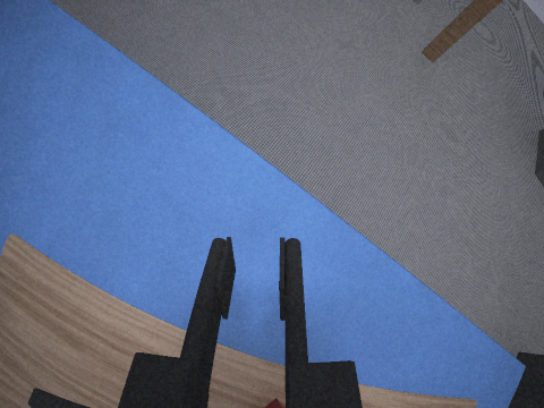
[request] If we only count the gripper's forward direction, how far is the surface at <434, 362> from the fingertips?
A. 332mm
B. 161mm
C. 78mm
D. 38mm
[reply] D
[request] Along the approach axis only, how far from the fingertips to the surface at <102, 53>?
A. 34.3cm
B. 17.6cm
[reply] B
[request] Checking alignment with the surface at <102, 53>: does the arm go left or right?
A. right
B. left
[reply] B
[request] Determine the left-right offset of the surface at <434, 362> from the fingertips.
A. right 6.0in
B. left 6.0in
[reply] A
